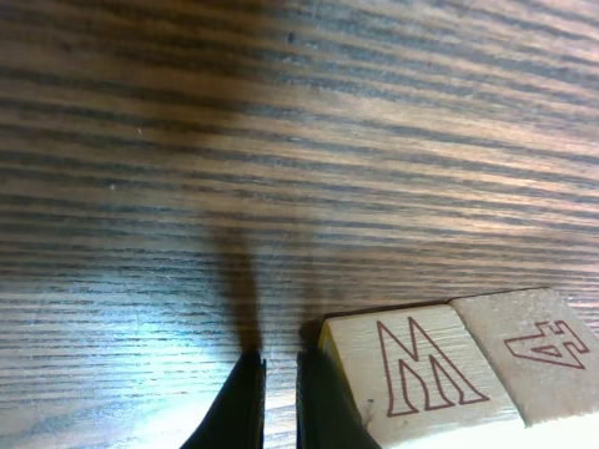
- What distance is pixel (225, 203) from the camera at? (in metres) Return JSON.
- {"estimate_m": 0.06}
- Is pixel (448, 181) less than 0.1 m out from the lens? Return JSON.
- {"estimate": true}
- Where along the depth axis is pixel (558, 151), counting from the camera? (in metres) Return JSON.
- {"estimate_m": 0.07}
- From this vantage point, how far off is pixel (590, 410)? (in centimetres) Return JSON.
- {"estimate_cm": 8}
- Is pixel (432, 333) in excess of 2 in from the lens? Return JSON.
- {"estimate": true}
